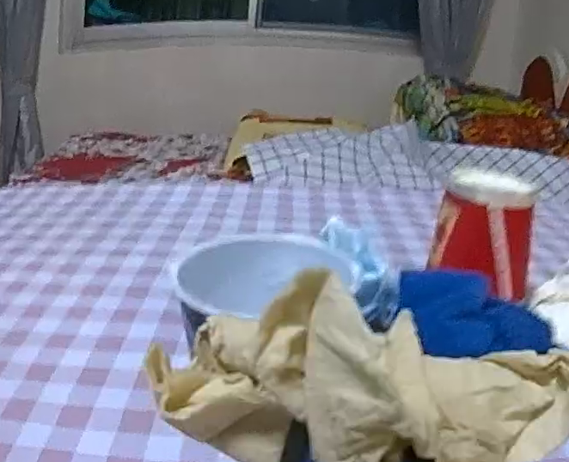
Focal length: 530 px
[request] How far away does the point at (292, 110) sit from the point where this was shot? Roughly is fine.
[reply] 235 cm.
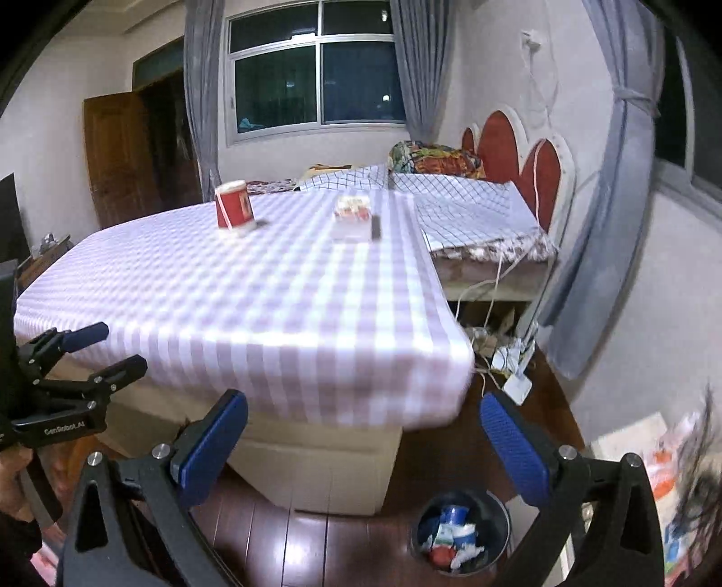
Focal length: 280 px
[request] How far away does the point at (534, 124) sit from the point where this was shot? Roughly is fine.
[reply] 92 cm.
